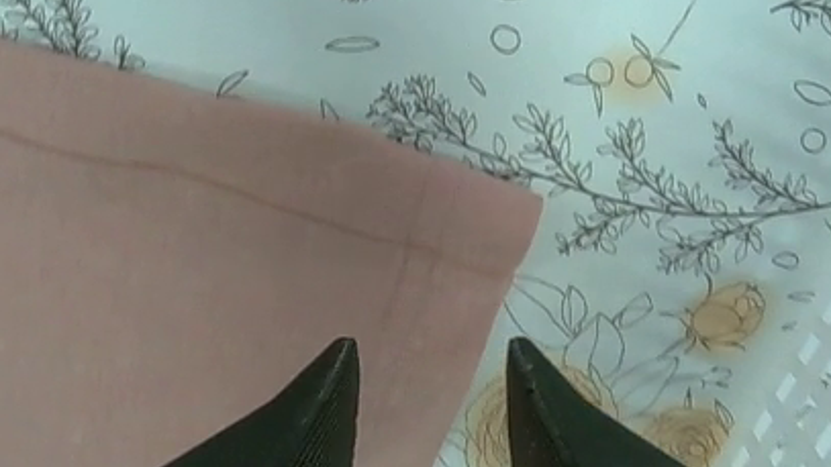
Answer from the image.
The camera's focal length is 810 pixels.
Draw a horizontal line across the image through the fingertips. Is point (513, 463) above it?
No.

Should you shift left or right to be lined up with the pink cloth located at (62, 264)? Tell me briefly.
From the hand's current position, the pink cloth located at (62, 264) is to the left.

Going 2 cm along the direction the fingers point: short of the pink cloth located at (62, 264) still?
Yes

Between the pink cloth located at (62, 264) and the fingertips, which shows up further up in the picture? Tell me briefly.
In the picture, the pink cloth located at (62, 264) appears further up.

